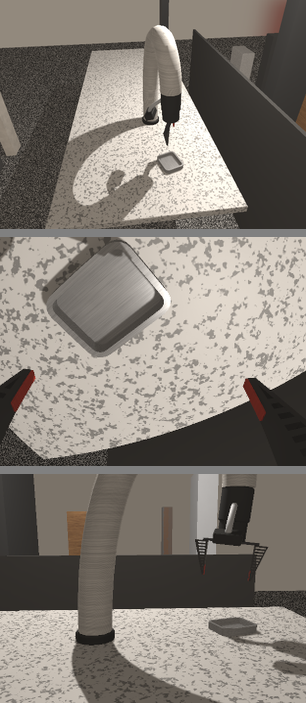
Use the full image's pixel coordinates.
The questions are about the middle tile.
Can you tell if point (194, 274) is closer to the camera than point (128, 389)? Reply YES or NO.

YES

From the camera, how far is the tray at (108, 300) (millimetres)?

223 mm

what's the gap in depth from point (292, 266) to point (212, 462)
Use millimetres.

320 mm

